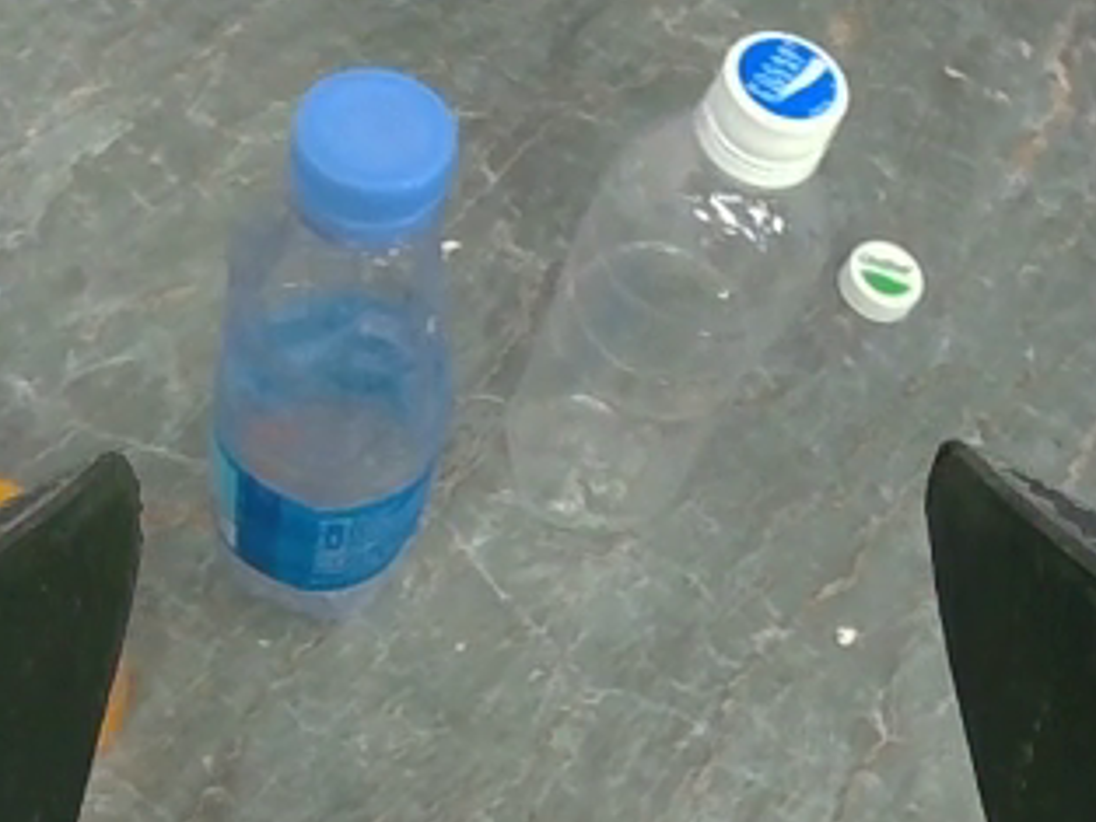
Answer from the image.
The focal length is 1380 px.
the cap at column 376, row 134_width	31 millimeters
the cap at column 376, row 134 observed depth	267 millimeters
